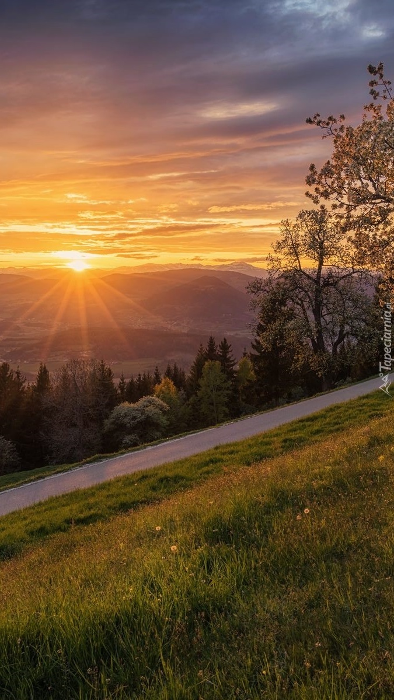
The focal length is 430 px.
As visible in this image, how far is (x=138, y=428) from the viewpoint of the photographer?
5241 centimetres

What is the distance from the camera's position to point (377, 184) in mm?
15195

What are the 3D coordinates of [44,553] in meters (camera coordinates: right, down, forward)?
(-2.87, 3.82, 8.07)

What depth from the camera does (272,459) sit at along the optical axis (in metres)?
12.5

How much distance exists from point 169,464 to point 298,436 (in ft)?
15.3

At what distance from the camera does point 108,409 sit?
65375 millimetres

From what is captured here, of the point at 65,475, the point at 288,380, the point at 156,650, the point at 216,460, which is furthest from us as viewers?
the point at 288,380

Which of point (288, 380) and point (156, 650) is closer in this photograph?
point (156, 650)

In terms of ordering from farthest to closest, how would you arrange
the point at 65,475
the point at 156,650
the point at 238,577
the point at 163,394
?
the point at 163,394, the point at 65,475, the point at 238,577, the point at 156,650

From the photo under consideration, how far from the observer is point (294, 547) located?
455 centimetres

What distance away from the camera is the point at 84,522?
10477 millimetres

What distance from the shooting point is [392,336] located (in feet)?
104

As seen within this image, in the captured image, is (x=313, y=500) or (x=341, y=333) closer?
(x=313, y=500)

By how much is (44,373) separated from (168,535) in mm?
70772

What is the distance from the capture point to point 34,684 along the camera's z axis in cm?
309

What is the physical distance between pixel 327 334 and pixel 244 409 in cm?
3714

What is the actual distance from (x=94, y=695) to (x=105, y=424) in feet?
178

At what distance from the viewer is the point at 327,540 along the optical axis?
179 inches

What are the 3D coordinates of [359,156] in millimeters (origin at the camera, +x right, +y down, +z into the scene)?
(5754, -6857, 15219)

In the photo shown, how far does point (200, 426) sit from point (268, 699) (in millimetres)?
71283

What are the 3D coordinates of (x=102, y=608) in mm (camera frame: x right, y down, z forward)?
(-819, 2238, 3732)

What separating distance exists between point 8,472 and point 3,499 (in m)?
42.6

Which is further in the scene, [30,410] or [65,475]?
[30,410]
